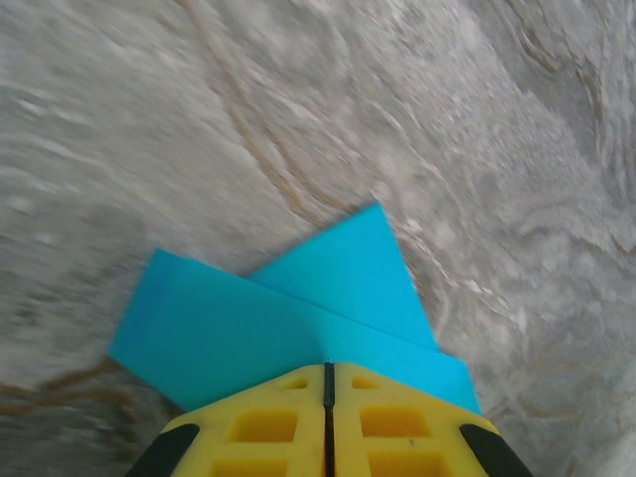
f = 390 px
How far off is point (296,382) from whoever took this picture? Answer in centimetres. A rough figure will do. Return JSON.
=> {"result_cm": 8}
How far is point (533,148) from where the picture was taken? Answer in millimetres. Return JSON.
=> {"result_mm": 155}
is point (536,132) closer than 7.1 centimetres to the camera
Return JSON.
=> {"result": false}
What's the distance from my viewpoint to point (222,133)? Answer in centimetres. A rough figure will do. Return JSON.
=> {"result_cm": 9}
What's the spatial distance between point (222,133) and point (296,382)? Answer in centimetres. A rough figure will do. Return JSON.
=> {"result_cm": 6}
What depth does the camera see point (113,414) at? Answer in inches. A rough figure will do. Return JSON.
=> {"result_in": 3}
